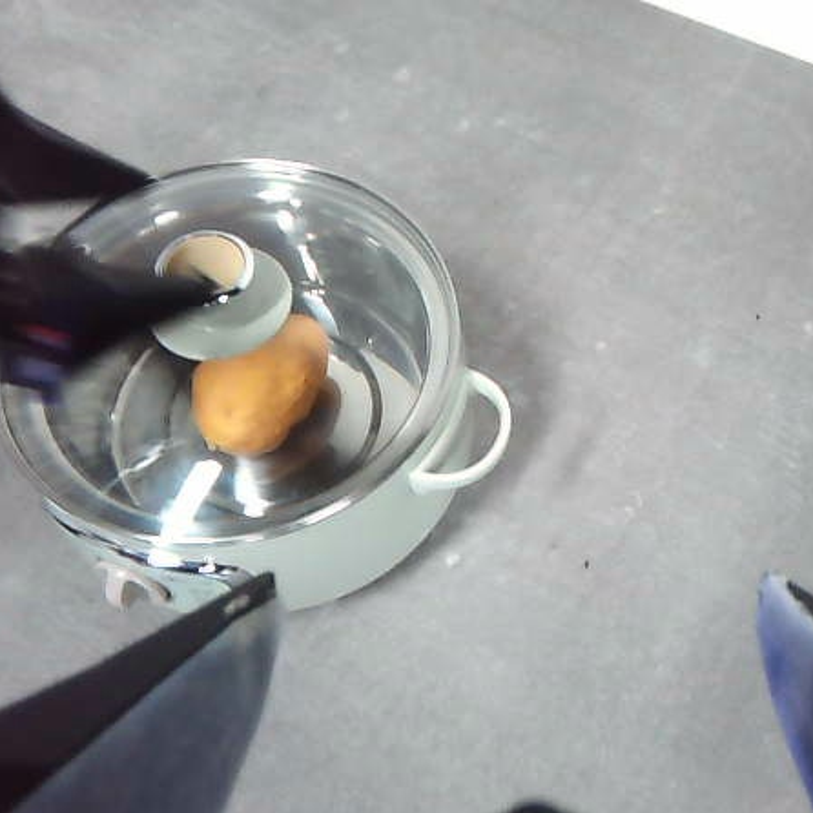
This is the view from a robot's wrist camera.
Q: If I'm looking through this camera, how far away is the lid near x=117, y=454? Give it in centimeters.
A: 49.2 centimeters
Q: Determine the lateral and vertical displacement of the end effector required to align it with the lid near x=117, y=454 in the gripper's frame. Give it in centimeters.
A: left 24.1 centimeters and down 11.7 centimeters
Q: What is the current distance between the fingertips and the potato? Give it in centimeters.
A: 36.5 centimeters
